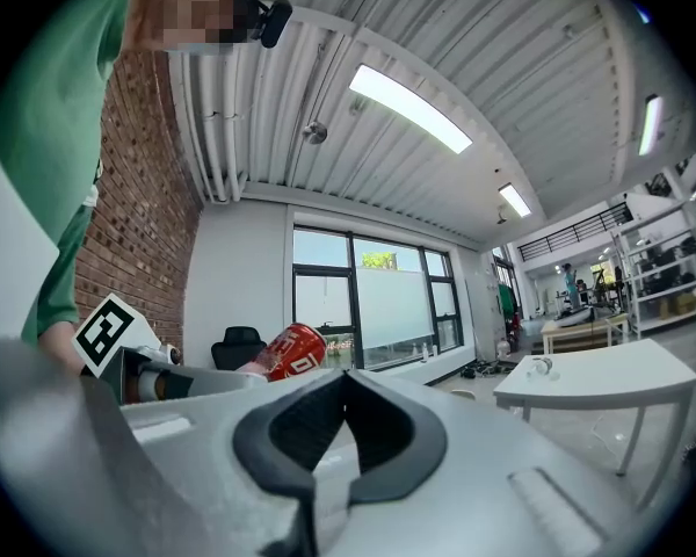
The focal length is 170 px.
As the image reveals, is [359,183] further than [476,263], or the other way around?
[476,263]

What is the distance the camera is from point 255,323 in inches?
64.92

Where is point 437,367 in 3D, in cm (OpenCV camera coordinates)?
(145.7, 142.4, 246.3)

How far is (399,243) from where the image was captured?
3.228 metres

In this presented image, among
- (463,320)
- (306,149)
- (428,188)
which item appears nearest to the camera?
(306,149)

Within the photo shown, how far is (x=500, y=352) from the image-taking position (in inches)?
96.71

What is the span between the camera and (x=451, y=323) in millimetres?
3381

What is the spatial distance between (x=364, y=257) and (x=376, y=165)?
1382 millimetres

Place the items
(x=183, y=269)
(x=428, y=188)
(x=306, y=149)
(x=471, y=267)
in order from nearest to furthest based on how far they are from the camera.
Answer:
1. (x=183, y=269)
2. (x=306, y=149)
3. (x=428, y=188)
4. (x=471, y=267)

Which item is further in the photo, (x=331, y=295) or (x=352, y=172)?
(x=331, y=295)

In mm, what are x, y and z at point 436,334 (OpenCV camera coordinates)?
(1654, 1038, 2973)

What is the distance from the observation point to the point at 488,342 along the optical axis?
2712 mm

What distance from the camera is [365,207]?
2.538 meters

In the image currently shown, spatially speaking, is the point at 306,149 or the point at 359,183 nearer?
the point at 306,149

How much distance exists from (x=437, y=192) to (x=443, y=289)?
2.025m

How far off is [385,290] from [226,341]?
7.506 ft

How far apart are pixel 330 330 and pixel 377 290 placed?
99.9 centimetres

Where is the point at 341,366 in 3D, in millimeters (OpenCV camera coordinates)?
(-84, 1168, 2182)

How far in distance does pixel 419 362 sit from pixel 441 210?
2.585m

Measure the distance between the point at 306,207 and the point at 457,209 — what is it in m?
2.543

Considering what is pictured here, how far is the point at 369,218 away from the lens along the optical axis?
8.497 ft

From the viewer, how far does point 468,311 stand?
3.222 metres

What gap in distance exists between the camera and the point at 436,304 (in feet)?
10.666
